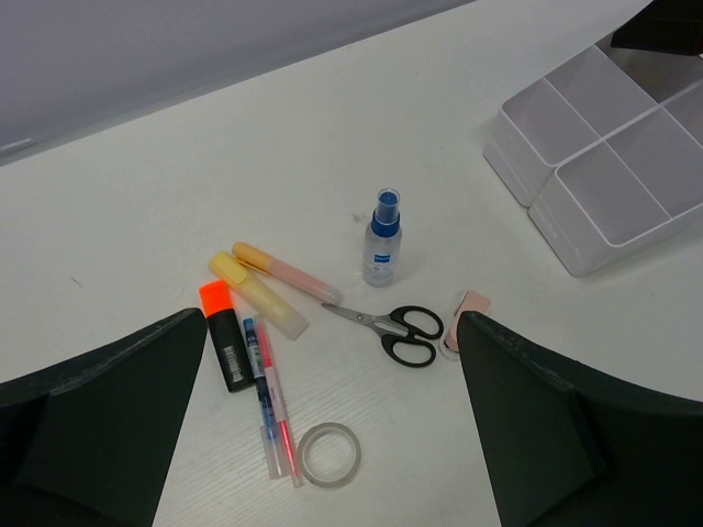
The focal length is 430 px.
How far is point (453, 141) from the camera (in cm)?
51.3
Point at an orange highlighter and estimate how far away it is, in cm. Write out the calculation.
Pixel: (247, 255)
Opposite edges: (232, 247), (341, 300)
Size in pixels = √((341 − 232)² + (300 − 247)²) = 121 px
Real size ≈ 12.0 cm
Distance = focal length × real size / size in pixels = 430 × 12.0 / 121 = 42.6 cm
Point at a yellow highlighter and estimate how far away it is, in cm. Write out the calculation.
Pixel: (249, 288)
Opposite edges: (214, 256), (302, 333)
Size in pixels = √((302 − 214)² + (333 − 256)²) = 117 px
Real size ≈ 11.5 cm
Distance = focal length × real size / size in pixels = 430 × 11.5 / 117 = 42.3 cm
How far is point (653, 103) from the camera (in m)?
0.390
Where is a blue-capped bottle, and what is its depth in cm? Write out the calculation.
Pixel: (381, 242)
Opposite edges: (366, 234), (400, 239)
Size in pixels = √((400 − 366)² + (239 − 234)²) = 34 px
Real size ≈ 2.8 cm
Distance = focal length × real size / size in pixels = 430 × 2.8 / 34 = 35.4 cm
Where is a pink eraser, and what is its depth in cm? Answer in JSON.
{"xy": [472, 302], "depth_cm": 38.6}
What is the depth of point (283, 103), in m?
0.537
